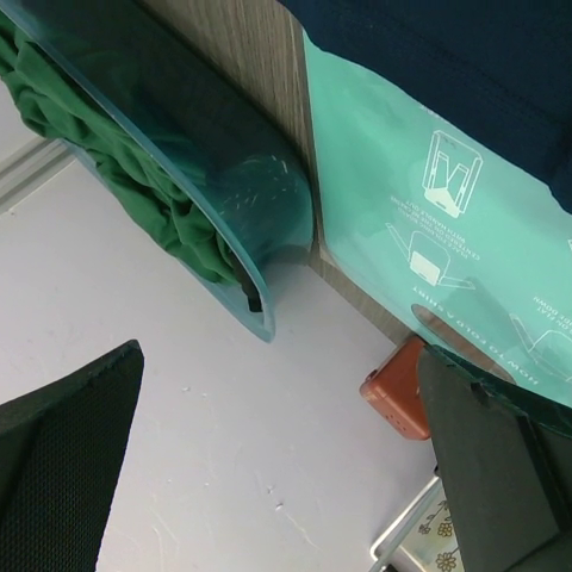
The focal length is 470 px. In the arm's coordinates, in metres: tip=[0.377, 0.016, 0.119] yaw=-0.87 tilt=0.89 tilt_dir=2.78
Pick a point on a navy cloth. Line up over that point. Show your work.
Navy cloth: pixel (560, 84)
Where the gripper would land: (490, 156)
Offset right in the image ≈ 0.004 m
Offset up in the image ≈ 0.042 m
Image right, in the arm's axes = (cos(yaw), sin(yaw)) = (cos(-0.87), sin(-0.87)) = (0.645, -0.764)
Image up, in the arm's axes = (-sin(yaw), cos(yaw)) = (0.764, 0.645)
Move = offset right × image right + offset up × image up = 0.004 × (0.645, -0.764) + 0.042 × (0.764, 0.645) = (0.035, 0.024) m
Target = tip + move = (0.377, 0.016) + (0.035, 0.024) = (0.412, 0.040) m
Length of the move = √(0.035² + 0.024²) = 0.042 m
Already lined up (within 0.02 m)? 0.042 ≥ 0.02, so no
